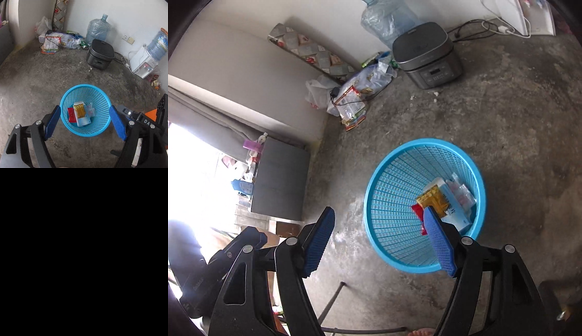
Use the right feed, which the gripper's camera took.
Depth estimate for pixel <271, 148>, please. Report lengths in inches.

The depth of pixel <271, 148> is 36.9 in.

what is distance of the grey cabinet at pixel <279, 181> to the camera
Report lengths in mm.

The grey cabinet at pixel <279, 181> has a depth from the camera of 956 mm.

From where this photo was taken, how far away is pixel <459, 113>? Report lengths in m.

Pixel <459, 113> has a depth from the camera of 0.488 m.

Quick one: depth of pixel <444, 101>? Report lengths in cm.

From where the picture was taken, pixel <444, 101> is about 53.9 cm away.

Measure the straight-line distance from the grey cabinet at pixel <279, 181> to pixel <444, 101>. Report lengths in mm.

The estimated distance from pixel <444, 101> to the grey cabinet at pixel <279, 181> is 1099 mm.

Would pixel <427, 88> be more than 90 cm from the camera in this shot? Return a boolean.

false

